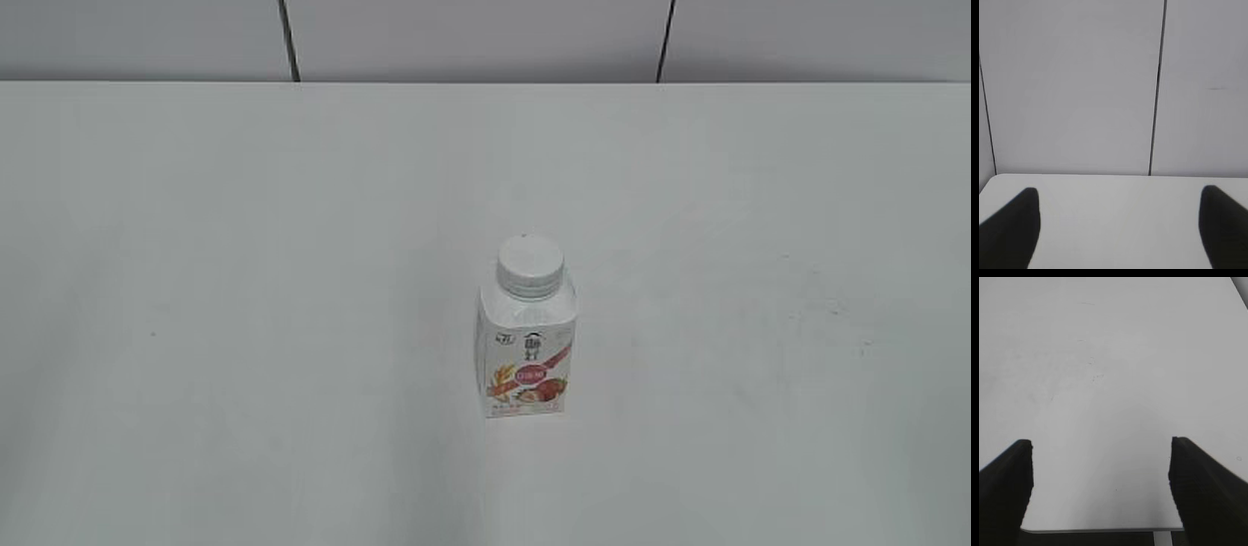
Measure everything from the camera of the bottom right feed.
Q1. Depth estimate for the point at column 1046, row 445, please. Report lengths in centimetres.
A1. It's roughly 37.0 centimetres from the lens.

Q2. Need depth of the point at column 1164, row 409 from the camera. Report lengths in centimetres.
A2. I'd say 40.6 centimetres.

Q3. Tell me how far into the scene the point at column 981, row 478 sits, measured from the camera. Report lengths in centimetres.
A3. The point at column 981, row 478 sits about 8.5 centimetres away.

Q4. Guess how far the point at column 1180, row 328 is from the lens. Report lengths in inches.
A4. Somewhere near 20.1 inches.

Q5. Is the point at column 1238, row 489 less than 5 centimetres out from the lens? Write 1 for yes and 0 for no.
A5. 0

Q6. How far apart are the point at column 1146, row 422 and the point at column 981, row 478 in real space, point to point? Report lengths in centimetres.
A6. I get 31.9 centimetres.

